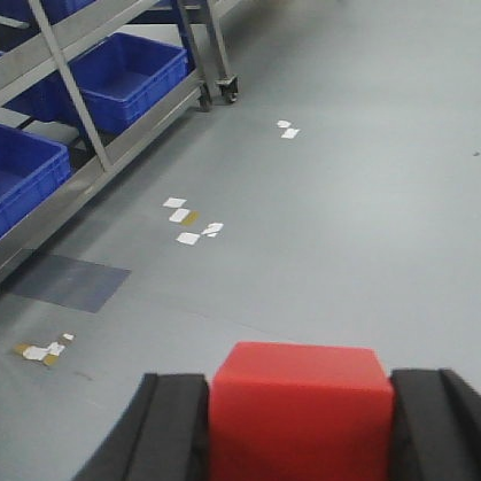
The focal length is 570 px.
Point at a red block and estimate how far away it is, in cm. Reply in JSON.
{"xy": [299, 455], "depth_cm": 10.5}
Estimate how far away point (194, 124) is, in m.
2.25
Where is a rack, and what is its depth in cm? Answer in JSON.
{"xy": [79, 108], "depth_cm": 177.0}
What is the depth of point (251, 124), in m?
2.15
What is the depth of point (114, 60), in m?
2.20
